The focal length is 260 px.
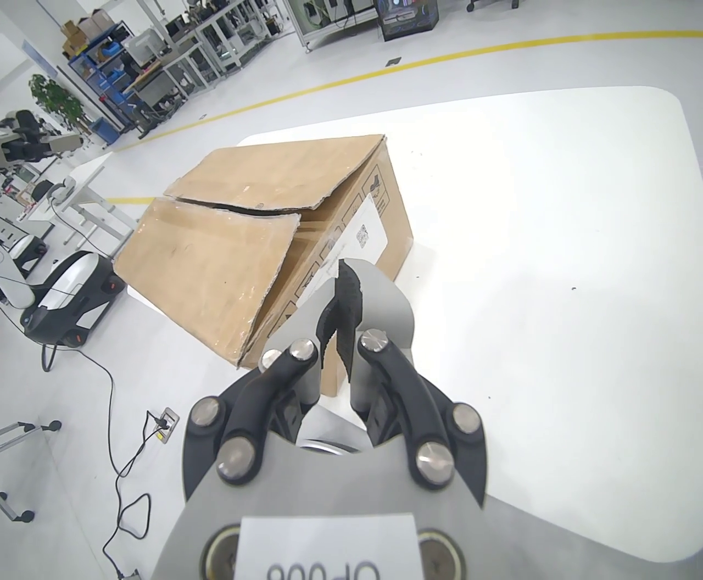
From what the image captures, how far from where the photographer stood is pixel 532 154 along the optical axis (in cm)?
36.2

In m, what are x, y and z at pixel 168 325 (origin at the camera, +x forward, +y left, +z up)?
(1.487, 0.979, -0.272)

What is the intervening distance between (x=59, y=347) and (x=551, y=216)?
2819 mm

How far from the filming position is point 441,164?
425 millimetres

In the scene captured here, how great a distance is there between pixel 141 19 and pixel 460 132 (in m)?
6.415

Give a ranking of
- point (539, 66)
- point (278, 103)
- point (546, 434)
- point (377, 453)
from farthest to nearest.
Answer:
point (278, 103) → point (539, 66) → point (546, 434) → point (377, 453)

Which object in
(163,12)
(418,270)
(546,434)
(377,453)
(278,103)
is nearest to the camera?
(377,453)

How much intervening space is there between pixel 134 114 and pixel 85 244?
2.983m

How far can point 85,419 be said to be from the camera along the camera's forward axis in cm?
135.6

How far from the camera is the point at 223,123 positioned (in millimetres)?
3066

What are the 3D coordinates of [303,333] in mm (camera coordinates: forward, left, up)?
(93, 13, -20)

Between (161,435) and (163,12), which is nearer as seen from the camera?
(161,435)

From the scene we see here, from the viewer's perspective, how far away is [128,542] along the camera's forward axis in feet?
2.997

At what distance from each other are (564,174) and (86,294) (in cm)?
242.7

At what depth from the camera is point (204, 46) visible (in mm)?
3997

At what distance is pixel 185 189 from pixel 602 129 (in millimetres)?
602

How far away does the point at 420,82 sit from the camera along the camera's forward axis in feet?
5.895

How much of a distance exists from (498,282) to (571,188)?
0.164m

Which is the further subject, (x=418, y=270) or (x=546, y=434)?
(x=418, y=270)

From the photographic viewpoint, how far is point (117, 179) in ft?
12.128

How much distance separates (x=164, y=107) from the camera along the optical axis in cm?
450.0

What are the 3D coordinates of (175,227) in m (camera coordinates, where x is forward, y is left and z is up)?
(0.317, 0.200, 0.062)

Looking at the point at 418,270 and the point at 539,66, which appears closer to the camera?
the point at 418,270
